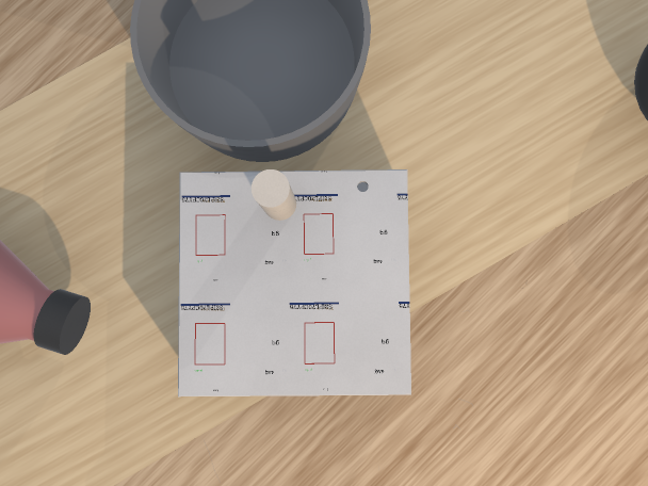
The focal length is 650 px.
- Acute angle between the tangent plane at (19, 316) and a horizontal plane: 26 degrees
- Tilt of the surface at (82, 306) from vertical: 0 degrees
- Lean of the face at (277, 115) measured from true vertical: 90 degrees
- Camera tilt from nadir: 6 degrees
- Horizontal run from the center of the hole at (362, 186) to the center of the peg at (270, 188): 41 mm
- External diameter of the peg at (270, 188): 16 mm
